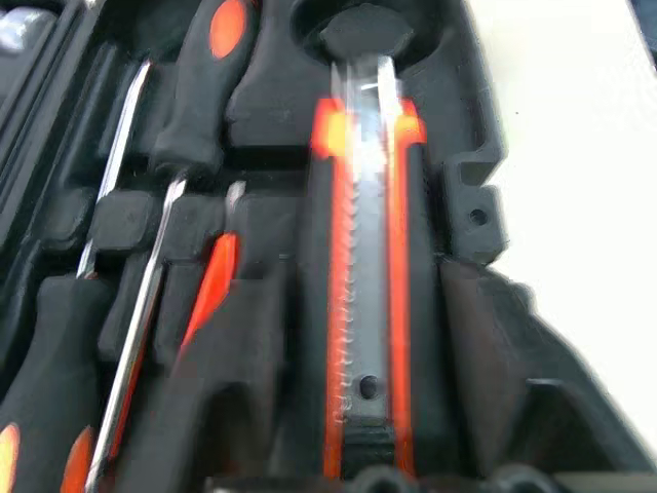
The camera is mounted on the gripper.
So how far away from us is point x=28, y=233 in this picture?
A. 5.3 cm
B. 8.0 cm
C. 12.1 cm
C.
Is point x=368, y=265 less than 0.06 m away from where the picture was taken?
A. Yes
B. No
B.
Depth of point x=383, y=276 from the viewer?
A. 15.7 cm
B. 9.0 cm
B.
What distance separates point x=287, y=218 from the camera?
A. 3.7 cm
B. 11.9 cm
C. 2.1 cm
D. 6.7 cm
B.
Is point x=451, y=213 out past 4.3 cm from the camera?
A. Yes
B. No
A.
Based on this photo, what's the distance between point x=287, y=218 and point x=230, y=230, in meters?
0.017 m
